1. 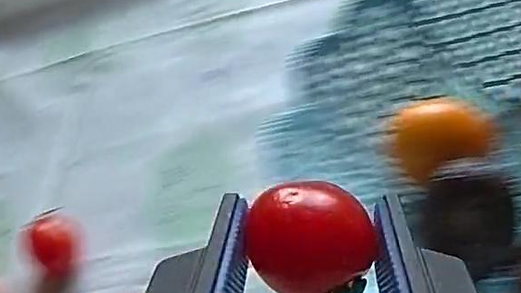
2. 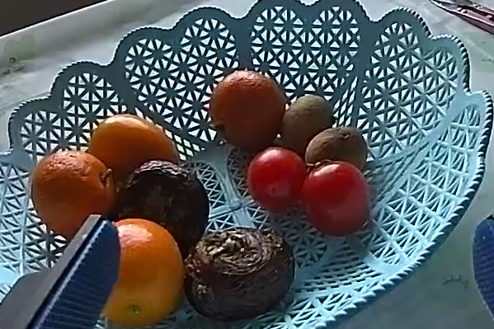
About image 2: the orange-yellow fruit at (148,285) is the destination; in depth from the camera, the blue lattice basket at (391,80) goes closer
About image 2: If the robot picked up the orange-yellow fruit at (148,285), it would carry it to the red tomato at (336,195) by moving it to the right in the frame.
